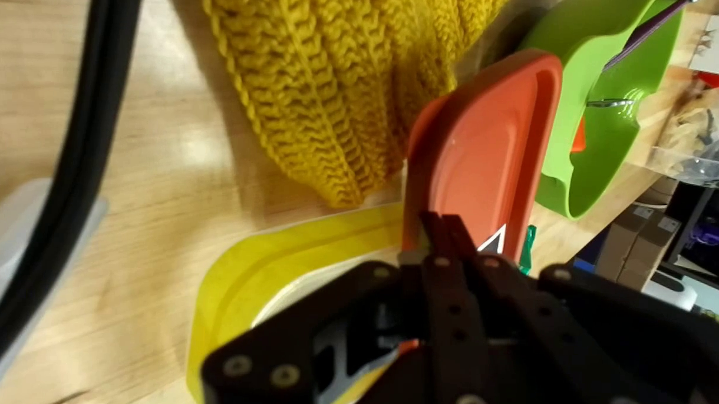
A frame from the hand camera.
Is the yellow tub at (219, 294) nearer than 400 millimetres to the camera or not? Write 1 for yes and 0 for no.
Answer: 1
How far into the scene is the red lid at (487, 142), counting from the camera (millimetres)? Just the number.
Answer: 198
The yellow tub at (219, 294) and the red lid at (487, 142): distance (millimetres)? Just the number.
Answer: 137
